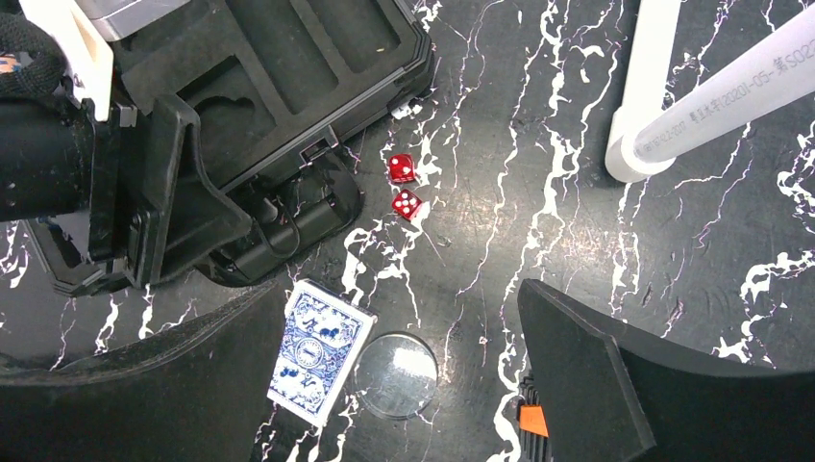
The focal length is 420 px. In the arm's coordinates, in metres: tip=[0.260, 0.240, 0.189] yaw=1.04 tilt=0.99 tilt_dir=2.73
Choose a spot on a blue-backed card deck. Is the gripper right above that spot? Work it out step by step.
Blue-backed card deck: pixel (330, 326)
Going straight down, the gripper lands at: (442, 284)
Gap right in the picture ≈ -0.082 m
Gap up in the picture ≈ -0.031 m
Picture right, in the arm's axes = (cos(yaw), sin(yaw)) = (cos(1.04), sin(1.04)) = (0.506, 0.862)
Picture up, in the arm's axes = (-sin(yaw), cos(yaw)) = (-0.862, 0.506)
Move = gap right × picture right + gap up × picture up = -0.082 × (0.506, 0.862) + (-0.031) × (-0.862, 0.506) = (-0.015, -0.086) m
Target = tip + move = (0.260, 0.240) + (-0.015, -0.086) = (0.245, 0.154) m
Length of the move = √((-0.015)² + (-0.086)²) = 0.087 m
Lined up (within 0.02 m)? 0.087 ≥ 0.02, so no
